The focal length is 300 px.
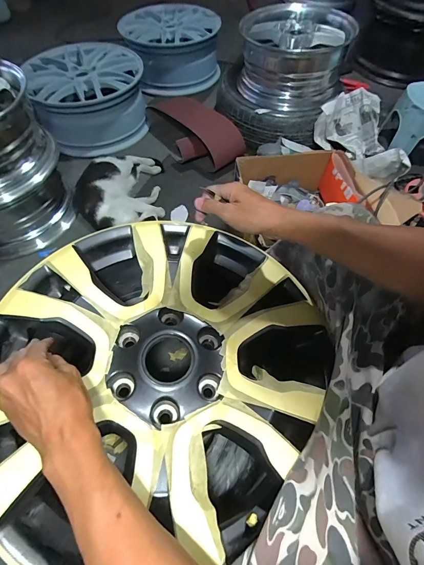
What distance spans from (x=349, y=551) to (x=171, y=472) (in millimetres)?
201

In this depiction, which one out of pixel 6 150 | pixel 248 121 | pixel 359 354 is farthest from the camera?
pixel 248 121

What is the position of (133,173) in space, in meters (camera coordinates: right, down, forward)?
(-0.295, -0.411, 1.139)

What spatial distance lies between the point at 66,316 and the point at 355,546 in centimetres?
43.0

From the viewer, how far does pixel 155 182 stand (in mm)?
1140

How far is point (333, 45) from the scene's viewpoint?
3.409 feet

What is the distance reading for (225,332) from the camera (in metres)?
0.46

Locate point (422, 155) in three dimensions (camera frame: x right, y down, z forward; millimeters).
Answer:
(957, -579, 1373)

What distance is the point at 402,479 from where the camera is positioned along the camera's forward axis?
1.017 ft

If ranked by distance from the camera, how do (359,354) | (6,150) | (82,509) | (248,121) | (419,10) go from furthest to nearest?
(419,10) → (248,121) → (6,150) → (359,354) → (82,509)

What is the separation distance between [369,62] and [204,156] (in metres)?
1.08

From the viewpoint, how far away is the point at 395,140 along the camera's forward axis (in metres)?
1.20

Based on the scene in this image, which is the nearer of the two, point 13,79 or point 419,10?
point 13,79

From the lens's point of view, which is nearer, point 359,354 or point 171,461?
point 171,461

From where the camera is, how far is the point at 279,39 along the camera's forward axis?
1105 mm

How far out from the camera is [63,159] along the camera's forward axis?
3.969 ft

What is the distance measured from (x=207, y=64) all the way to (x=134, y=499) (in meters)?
1.74

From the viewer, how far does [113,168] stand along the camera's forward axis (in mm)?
1066

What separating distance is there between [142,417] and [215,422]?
94 millimetres

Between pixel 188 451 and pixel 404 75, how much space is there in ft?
6.49

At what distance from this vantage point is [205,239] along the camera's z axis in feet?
1.69

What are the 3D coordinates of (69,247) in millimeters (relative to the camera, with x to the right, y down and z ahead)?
(-224, -55, 476)

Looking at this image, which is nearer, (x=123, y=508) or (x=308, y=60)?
(x=123, y=508)
